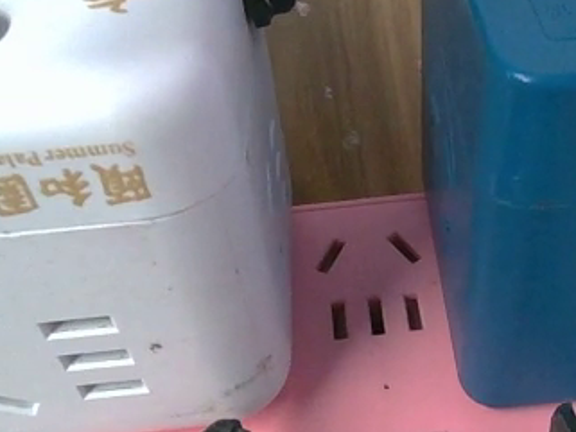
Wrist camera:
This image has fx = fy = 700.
Distance from camera to the surface at x=377, y=425: does it exceed 20 cm? True or false?
Answer:
False.
closer to camera: the surface at x=343, y=284 or the surface at x=244, y=18?
Answer:
surface at x=244, y=18
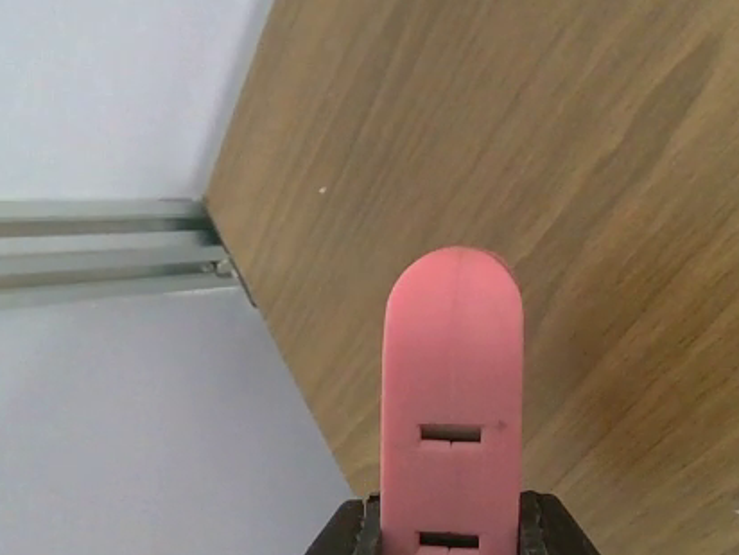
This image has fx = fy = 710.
Distance from camera to the surface at x=34, y=124: does it exceed 49 cm? True or false?
Answer:
False.
closer to camera: the surface at x=86, y=428 or the surface at x=345, y=324?
Answer:
surface at x=345, y=324
